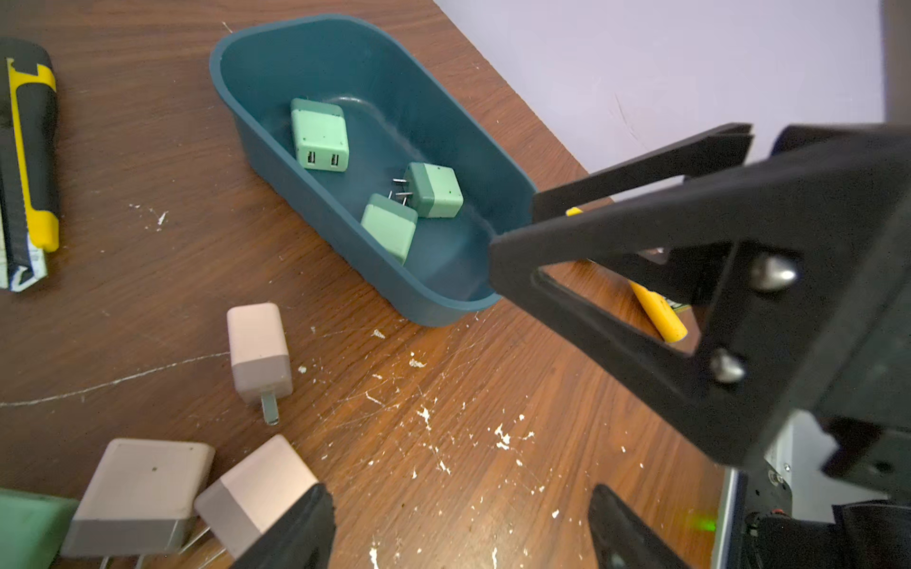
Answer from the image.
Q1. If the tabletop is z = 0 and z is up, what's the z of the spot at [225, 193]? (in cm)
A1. roughly 0.0 centimetres

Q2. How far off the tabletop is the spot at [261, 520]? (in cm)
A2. roughly 2.7 centimetres

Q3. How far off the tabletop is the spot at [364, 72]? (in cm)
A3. roughly 4.1 centimetres

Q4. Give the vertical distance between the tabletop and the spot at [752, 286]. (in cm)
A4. roughly 20.9 centimetres

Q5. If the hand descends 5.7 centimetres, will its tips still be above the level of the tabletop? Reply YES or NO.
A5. YES

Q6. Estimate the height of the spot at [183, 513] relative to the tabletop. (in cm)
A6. roughly 2.6 centimetres

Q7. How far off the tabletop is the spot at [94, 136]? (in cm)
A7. roughly 0.0 centimetres

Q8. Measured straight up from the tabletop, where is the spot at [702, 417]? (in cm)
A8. roughly 18.6 centimetres

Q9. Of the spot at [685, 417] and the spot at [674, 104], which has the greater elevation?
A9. the spot at [685, 417]

